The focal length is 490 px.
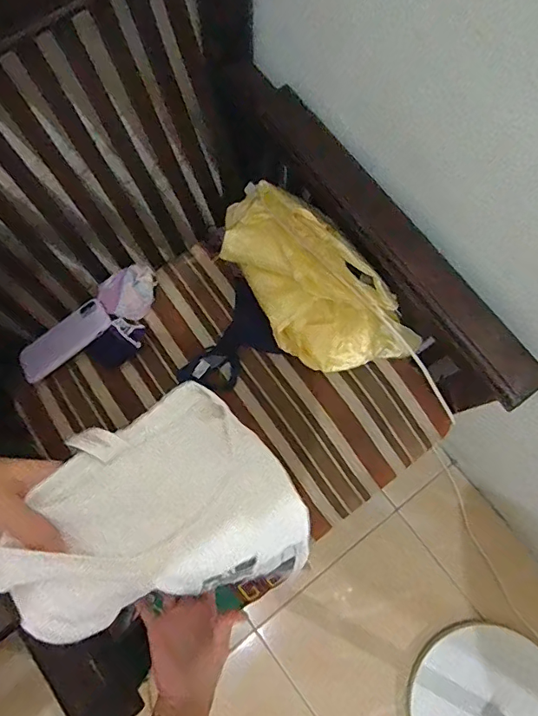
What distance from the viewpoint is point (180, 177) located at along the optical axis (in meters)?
0.730

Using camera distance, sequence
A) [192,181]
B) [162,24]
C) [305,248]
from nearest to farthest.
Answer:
[162,24] → [305,248] → [192,181]

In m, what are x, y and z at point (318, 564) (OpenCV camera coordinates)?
(0.110, 0.462, 1.085)

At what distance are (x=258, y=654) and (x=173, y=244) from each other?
0.859 metres

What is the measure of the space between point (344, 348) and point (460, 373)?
0.594 feet

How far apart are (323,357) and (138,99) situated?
1.397 ft

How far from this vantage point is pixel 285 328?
2.236ft

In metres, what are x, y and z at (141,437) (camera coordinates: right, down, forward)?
(-0.087, 0.054, 0.333)

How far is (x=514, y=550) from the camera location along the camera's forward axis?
1.038 m

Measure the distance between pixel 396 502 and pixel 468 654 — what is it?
1.074 feet

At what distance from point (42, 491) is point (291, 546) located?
19.4 centimetres

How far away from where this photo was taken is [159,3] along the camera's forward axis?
0.535 metres

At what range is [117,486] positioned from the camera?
0.312 meters

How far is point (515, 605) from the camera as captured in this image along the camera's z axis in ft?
3.435

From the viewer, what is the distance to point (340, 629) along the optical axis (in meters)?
1.054

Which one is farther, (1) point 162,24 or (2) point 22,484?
(1) point 162,24

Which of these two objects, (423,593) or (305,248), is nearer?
(305,248)

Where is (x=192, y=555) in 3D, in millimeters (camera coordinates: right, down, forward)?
(-52, 134, 329)

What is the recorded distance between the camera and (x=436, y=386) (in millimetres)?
753

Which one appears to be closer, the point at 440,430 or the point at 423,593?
the point at 440,430

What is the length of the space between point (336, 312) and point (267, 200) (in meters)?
0.196

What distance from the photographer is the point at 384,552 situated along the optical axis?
1.088 metres

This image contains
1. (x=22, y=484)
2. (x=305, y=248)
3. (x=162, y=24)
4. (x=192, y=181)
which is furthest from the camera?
(x=192, y=181)
